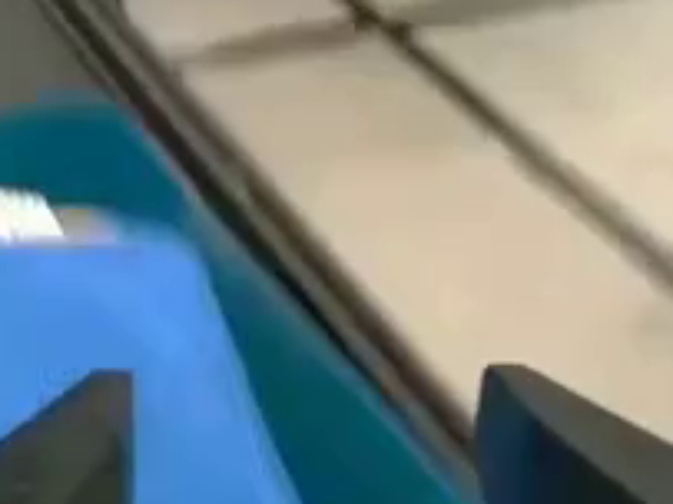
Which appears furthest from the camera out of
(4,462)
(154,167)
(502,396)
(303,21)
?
(303,21)

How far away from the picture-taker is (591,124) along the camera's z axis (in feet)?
6.718

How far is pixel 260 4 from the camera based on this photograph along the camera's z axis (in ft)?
7.223

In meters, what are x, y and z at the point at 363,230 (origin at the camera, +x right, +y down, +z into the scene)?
(0.037, -0.035, 1.732)

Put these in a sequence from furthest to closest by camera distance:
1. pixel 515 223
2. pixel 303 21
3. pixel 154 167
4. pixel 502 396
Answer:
pixel 303 21
pixel 515 223
pixel 154 167
pixel 502 396

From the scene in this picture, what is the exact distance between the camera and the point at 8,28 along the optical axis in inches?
19.79

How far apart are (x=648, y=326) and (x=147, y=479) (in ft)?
5.009

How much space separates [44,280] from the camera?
0.251 meters

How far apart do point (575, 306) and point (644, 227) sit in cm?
25.7

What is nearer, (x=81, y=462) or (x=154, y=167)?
(x=81, y=462)

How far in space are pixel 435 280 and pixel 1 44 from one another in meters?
1.223

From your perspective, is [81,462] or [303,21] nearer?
[81,462]

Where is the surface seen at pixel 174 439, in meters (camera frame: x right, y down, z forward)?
(-0.035, 0.040, 0.227)

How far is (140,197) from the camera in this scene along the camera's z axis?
0.339 metres

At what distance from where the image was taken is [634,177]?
6.367 ft

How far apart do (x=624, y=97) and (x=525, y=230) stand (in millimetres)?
485

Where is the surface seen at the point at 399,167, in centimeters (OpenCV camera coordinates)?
(10.1, -14.4, 186.3)

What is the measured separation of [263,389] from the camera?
0.306 m

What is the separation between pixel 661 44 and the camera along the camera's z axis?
2.293 metres

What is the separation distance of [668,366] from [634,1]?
1098 millimetres

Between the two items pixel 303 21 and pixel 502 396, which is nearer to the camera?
pixel 502 396

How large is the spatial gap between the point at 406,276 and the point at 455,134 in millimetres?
400

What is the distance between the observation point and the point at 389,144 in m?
1.908
